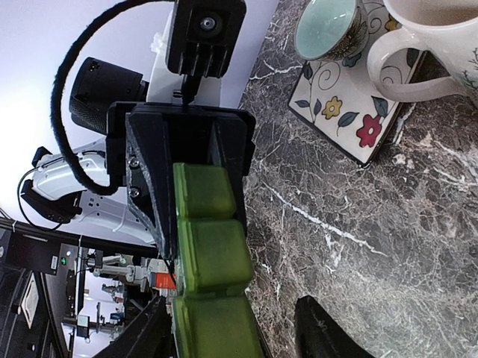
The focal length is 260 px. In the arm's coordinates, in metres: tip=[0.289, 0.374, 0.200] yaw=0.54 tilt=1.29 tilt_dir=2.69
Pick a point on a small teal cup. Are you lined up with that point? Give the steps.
Small teal cup: at (332, 26)
Spot straight below the gripper: (423, 283)
Offset right in the image ≈ 0.020 m (as if seen from straight overhead; perspective puts the point's pixel left of the landing spot)
Offset up in the image ≈ 0.323 m
Image right, in the arm's axes = (cos(yaw), sin(yaw)) = (cos(0.54), sin(0.54)) = (0.858, 0.514)
Image up, in the arm's axes = (-sin(yaw), cos(yaw)) = (-0.514, 0.858)
Move = offset right * image right + offset up * image up = 0.020 * (0.858, 0.514) + 0.323 * (-0.514, 0.858) = (-0.149, 0.287) m
Goal = tip + move = (0.289, 0.374) + (-0.149, 0.287) = (0.140, 0.661) m
Distance to move = sqrt((-0.149)^2 + 0.287^2) = 0.323 m
Lined up (within 0.02 m)? 0.323 >= 0.02, so no
